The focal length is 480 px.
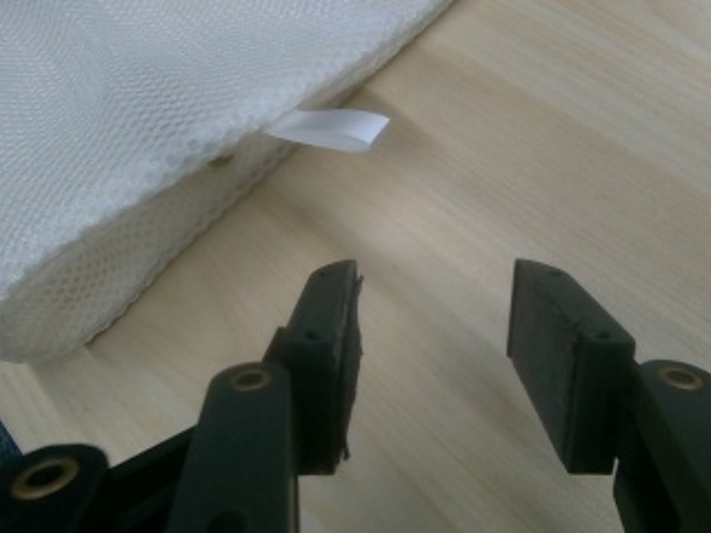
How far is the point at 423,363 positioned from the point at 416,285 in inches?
1.01

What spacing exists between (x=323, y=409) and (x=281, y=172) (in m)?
0.127

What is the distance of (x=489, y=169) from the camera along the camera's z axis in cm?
16.8

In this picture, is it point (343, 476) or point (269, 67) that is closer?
point (343, 476)

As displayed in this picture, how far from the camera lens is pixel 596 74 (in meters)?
0.171

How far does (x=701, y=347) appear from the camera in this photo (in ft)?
0.441

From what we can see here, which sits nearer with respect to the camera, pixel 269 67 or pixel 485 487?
pixel 485 487

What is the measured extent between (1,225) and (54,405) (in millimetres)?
63

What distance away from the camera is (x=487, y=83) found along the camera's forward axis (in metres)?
0.180

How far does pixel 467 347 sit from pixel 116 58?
0.598 ft

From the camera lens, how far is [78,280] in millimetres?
164

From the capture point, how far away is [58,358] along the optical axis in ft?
0.587

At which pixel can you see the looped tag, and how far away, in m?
[329,125], 0.170 m

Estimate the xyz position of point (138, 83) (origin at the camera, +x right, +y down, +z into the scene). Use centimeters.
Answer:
(-8.3, -7.1, 19.2)

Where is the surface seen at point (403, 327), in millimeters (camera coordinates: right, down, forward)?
(16, 20, 156)

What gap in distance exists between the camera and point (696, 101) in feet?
0.523

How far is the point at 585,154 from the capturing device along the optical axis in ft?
0.532

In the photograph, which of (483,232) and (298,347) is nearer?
(298,347)
